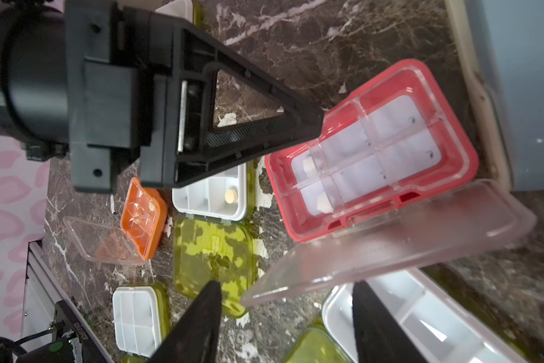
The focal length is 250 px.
Find the distance between the white plastic tray @ column 198, row 199 and the pink rectangular plastic pillbox @ column 392, row 152. No need to be exact.
Answer: Approx. 16 cm.
For this image, determine the depth of the white plastic tray @ column 198, row 199. No need to be exact.
Answer: Approx. 22 cm.
The pink rectangular plastic pillbox — real length? No need to be exact.
Answer: Approx. 11 cm.
Range to the pink rectangular plastic pillbox? No need to be exact.
Answer: Approx. 15 cm.
